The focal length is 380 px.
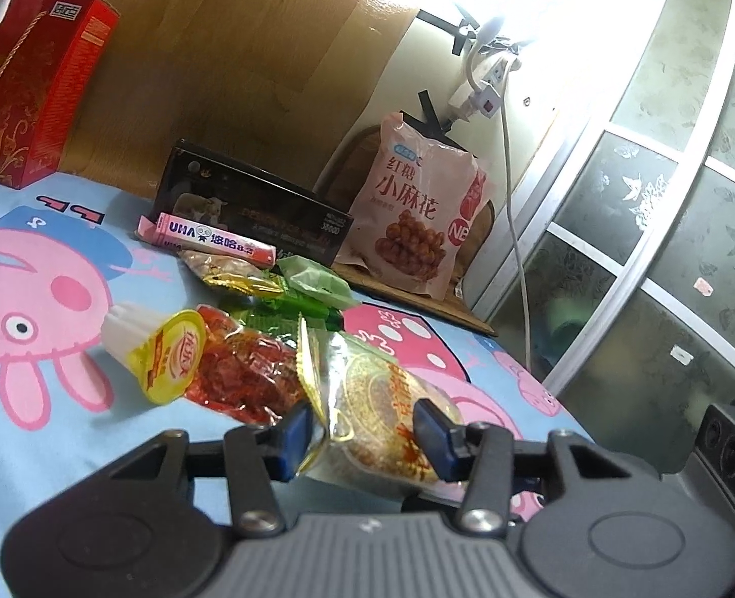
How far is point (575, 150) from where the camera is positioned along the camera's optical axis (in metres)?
0.680

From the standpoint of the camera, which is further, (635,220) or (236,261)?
(635,220)

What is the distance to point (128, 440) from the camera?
0.414 feet

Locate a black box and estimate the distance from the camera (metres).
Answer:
(255,216), 0.341 metres

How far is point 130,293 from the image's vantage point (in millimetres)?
212

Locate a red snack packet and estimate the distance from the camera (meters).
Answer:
(245, 373), 0.193 meters

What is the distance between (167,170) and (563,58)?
0.773 metres

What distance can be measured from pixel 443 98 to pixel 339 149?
200 mm

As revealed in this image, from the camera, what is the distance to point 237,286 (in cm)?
25.3

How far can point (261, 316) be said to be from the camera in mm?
264

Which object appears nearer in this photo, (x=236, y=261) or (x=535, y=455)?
(x=535, y=455)

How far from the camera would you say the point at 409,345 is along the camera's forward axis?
1.269 ft

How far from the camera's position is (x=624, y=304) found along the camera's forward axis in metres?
0.521

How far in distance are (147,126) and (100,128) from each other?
0.204 feet

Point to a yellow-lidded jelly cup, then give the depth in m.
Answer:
(158, 362), 0.144 m

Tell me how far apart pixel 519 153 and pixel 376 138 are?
1.130 feet

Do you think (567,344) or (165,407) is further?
(567,344)

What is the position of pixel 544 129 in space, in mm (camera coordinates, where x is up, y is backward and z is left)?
(367, -684, -375)

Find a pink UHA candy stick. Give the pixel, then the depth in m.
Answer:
(208, 238), 0.306 m

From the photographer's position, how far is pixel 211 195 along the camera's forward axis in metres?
0.311

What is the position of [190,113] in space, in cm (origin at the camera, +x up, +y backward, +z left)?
(23.1, -38.9, 21.7)
